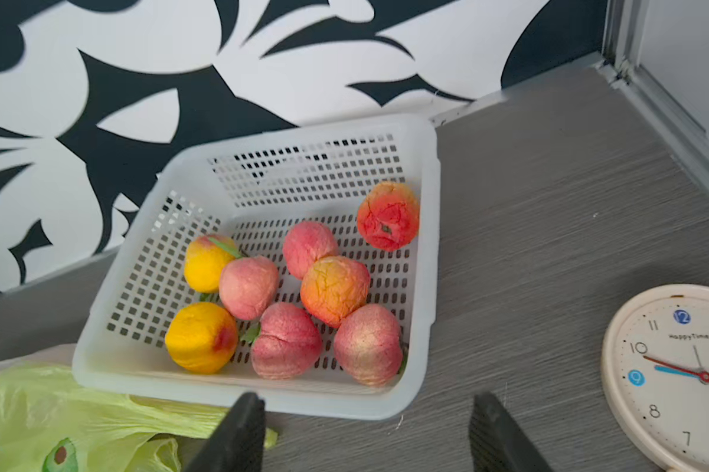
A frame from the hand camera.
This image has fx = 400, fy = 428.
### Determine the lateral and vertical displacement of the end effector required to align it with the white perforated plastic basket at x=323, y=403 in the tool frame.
It's 0.040 m to the left and 0.161 m down in the gripper's frame.

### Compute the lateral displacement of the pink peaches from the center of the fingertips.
0.013 m to the left, more or less.

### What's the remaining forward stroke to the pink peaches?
It's 0.179 m.

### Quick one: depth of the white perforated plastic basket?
It's about 0.275 m away.

